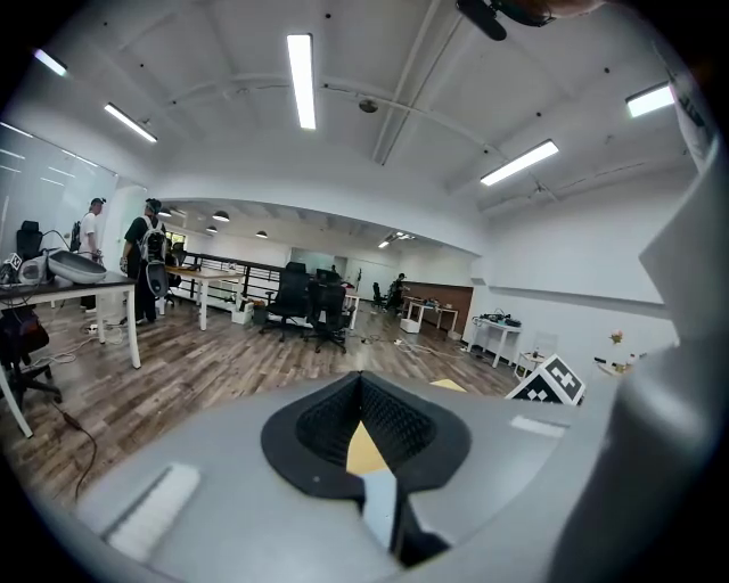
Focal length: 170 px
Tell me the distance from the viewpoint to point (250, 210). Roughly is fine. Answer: approx. 448 centimeters
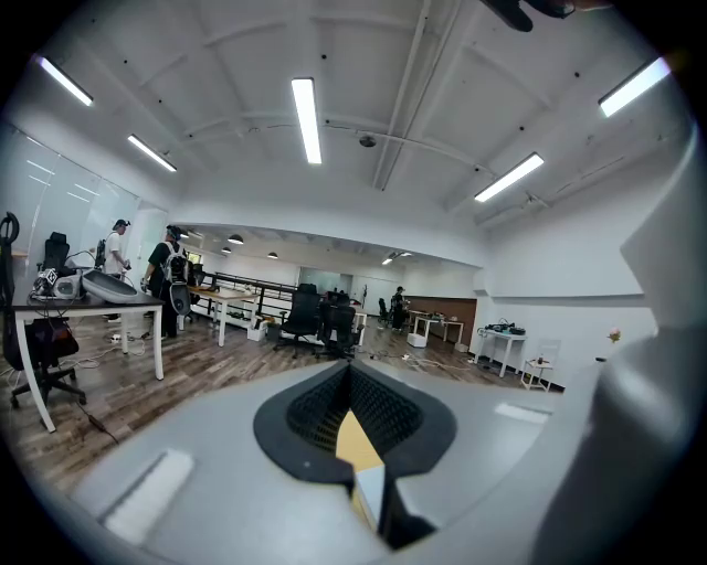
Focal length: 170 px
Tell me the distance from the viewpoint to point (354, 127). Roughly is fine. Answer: approx. 208 centimeters
